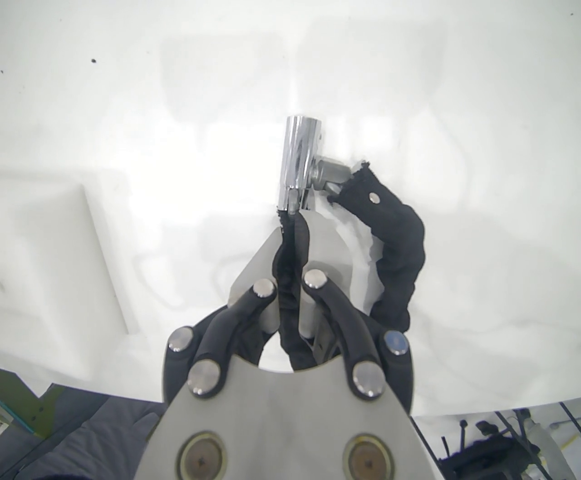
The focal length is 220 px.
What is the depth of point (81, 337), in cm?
15.7
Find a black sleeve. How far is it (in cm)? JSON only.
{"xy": [394, 222], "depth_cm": 11.8}
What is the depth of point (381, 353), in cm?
6.6
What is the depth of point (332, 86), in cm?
10.9
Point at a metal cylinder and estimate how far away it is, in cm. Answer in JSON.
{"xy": [303, 130], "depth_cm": 10.8}
